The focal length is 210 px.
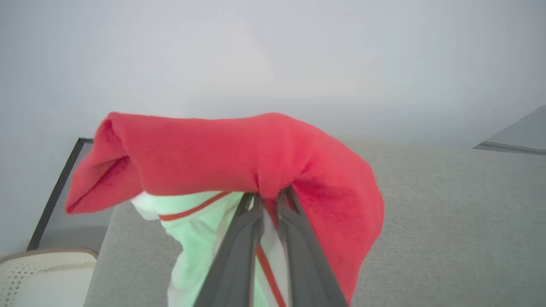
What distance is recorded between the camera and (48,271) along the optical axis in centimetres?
53.4

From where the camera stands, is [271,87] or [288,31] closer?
[288,31]

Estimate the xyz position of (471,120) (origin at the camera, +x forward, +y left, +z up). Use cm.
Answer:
(45.9, -45.6, 6.2)

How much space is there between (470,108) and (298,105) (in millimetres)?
364

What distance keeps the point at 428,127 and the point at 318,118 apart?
26.3 cm

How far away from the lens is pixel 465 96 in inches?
15.79

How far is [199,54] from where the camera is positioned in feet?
1.25

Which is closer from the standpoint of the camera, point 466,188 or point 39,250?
point 466,188

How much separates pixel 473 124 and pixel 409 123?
5.71 inches

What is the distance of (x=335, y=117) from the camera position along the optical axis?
50.2cm

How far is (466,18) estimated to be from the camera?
0.28 meters

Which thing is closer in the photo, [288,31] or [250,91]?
[288,31]

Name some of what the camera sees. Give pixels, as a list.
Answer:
- garment [221,153]

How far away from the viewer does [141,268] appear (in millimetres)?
281

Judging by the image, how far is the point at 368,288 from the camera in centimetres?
27.2

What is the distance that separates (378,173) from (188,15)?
40.1 cm

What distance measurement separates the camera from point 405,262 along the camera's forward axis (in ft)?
0.95

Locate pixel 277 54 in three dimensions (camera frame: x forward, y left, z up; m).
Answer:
(0.366, -0.011, 0.162)
